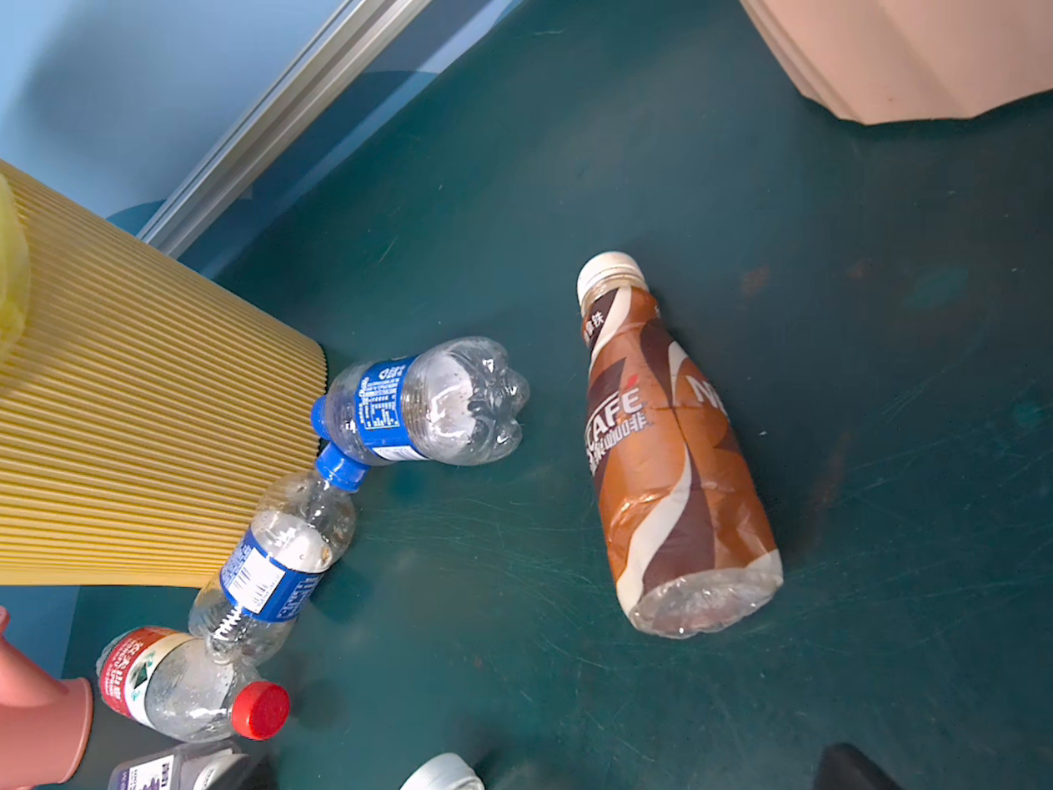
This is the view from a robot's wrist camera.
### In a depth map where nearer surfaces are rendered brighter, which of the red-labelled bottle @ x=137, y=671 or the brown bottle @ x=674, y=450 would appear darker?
The red-labelled bottle.

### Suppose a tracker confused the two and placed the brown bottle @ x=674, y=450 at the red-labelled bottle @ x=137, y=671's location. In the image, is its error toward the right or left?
Left.

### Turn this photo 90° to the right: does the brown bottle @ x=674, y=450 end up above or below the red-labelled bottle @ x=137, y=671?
Below.

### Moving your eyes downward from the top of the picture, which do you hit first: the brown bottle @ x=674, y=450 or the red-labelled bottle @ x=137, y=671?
The brown bottle.

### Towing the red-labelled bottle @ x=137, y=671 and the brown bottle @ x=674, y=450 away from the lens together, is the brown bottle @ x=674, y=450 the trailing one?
Yes.

